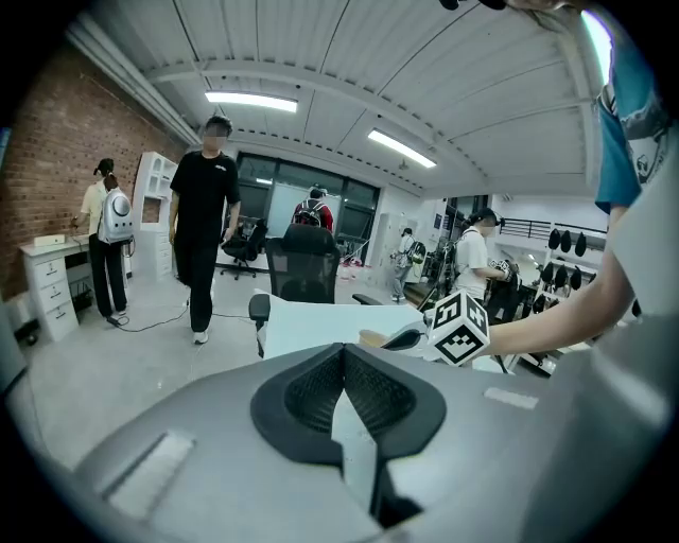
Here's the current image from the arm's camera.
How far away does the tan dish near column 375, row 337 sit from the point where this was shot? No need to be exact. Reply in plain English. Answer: About 0.4 metres from the camera.
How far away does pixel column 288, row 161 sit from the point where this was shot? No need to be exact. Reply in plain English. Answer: About 3.1 metres from the camera.
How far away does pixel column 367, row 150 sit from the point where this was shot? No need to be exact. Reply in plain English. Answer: About 2.7 metres from the camera.
